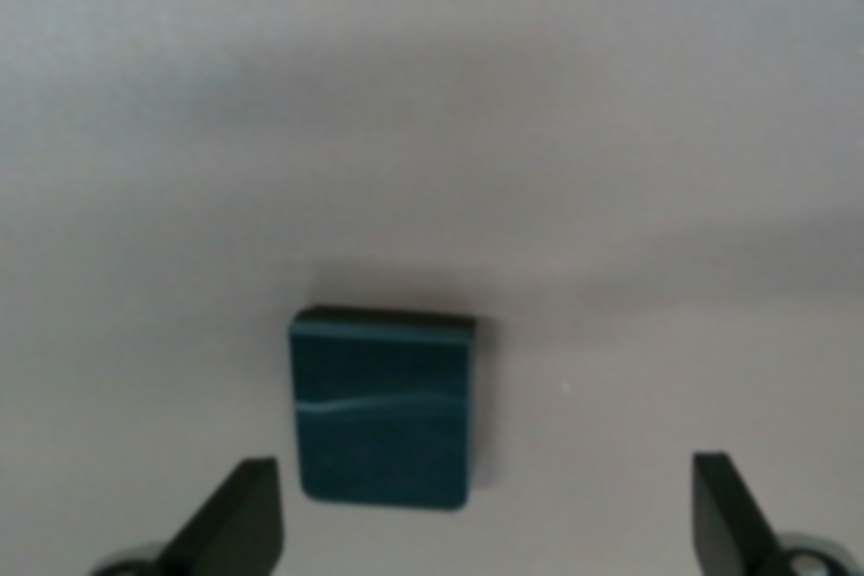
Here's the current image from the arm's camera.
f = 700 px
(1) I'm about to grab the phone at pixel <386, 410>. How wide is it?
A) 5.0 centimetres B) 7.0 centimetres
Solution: B) 7.0 centimetres
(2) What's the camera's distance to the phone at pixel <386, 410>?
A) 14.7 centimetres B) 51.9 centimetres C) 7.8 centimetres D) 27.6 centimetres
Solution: D) 27.6 centimetres
